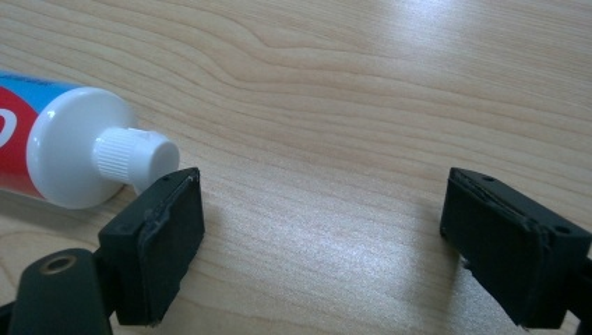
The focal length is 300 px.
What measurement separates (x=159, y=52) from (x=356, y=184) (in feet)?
0.37

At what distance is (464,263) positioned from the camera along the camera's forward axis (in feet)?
0.32

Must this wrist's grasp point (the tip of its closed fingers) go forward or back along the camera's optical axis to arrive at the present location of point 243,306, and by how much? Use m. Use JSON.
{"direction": "back", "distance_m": 0.020}

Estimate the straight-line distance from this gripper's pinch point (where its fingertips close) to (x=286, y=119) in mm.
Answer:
32

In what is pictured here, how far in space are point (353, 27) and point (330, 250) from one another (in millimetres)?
113

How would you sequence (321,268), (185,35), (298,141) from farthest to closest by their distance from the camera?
(185,35) > (298,141) > (321,268)

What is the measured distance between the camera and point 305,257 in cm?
10.0

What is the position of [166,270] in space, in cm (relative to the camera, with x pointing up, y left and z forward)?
(-2.3, 2.9, 6.7)

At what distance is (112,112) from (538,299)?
0.12 metres

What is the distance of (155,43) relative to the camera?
14.8cm

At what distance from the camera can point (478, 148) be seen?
11.9 cm

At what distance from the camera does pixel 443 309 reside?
0.09m

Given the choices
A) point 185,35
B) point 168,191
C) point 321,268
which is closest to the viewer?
point 168,191

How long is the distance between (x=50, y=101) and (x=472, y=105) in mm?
149

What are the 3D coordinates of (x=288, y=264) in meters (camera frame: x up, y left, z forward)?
(-0.032, 0.002, 0.099)

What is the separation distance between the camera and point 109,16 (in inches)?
6.26

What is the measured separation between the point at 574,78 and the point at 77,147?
0.637 feet

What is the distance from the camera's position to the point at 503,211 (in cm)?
6.7

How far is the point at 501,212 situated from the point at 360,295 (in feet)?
0.16

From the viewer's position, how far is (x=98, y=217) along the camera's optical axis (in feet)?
0.35

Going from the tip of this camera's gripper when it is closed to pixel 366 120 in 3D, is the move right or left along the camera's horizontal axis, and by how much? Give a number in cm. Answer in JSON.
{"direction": "right", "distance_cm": 2.0}

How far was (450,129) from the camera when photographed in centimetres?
12.3

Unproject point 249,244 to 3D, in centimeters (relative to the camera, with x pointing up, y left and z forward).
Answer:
(-2.6, 1.5, 10.2)

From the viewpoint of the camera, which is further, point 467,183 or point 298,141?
point 298,141

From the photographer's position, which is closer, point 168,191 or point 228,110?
point 168,191

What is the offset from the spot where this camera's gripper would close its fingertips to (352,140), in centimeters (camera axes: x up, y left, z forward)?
(1.7, -1.4, 0.8)

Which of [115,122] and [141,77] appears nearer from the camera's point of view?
[115,122]
